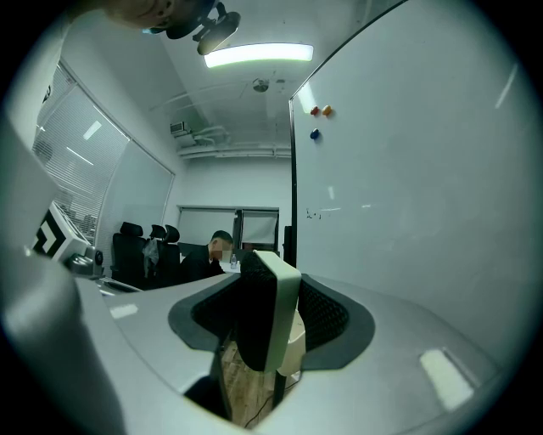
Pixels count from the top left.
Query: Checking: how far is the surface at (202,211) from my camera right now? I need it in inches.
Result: The surface at (202,211) sits 96.2 inches from the camera.
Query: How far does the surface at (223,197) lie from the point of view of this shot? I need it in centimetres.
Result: From the lens, the surface at (223,197) is about 240.3 centimetres away.
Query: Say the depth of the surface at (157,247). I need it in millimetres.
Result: Seen from the camera, the surface at (157,247) lies at a depth of 1361 millimetres.
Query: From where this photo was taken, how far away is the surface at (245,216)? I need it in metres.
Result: The camera is separated from the surface at (245,216) by 2.495 metres.
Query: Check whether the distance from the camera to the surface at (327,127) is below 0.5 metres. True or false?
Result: True
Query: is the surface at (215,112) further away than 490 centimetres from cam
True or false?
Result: False
